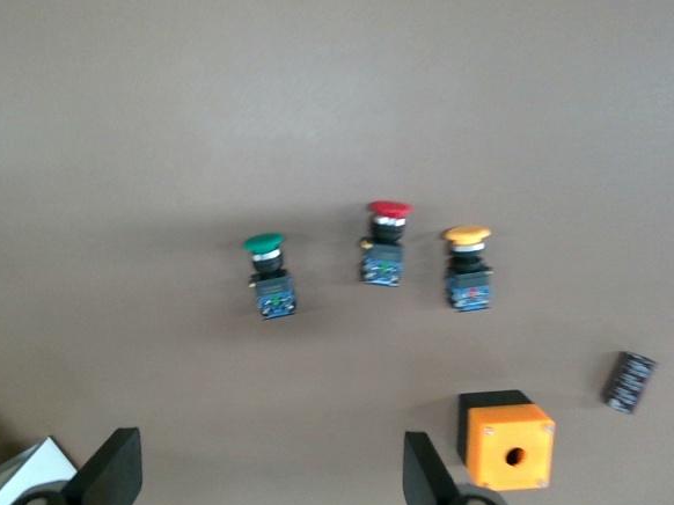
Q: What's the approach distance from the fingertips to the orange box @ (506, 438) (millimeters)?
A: about 262 mm
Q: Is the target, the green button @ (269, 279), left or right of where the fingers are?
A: left
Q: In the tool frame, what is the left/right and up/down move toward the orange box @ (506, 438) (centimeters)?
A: 21.2 cm to the right; 12.9 cm down
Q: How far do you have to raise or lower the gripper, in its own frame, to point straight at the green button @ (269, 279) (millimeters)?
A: 28 mm up
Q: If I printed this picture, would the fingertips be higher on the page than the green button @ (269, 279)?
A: no
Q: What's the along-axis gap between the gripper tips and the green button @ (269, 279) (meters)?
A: about 0.273 m
